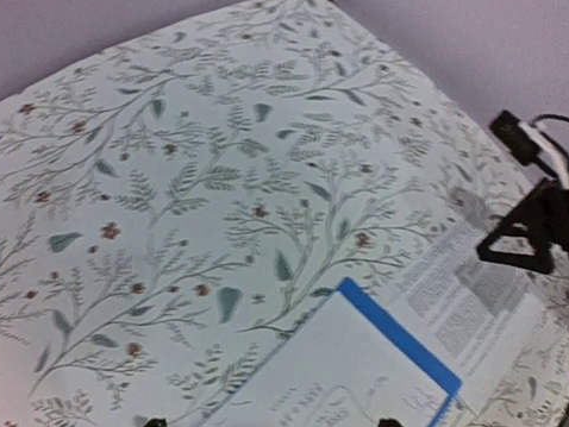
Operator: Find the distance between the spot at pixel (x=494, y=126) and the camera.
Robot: About 342 mm.
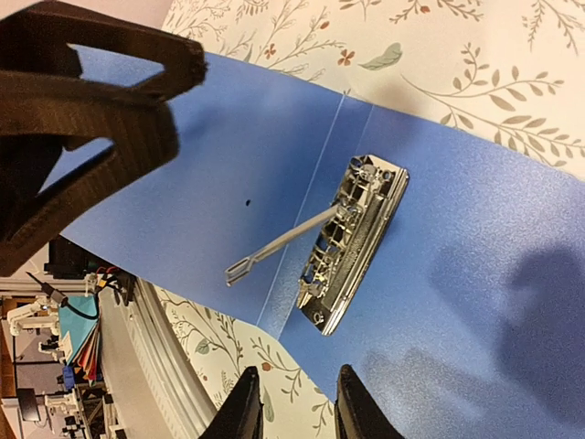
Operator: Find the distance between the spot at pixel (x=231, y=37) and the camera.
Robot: About 278 mm.
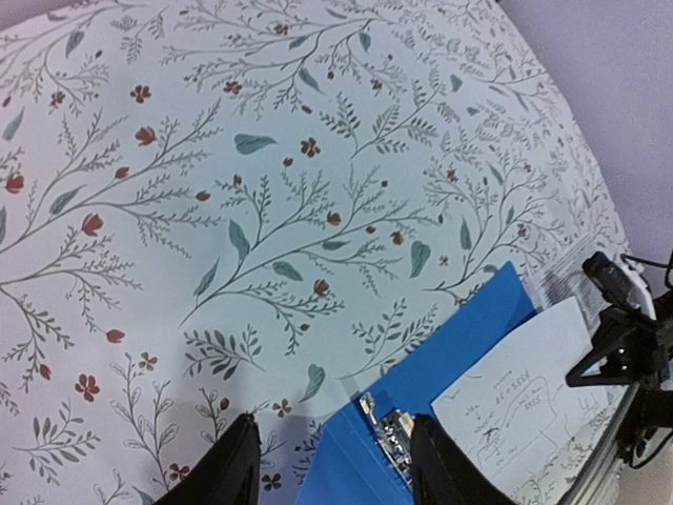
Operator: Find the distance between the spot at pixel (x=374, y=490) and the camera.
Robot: About 223 mm.
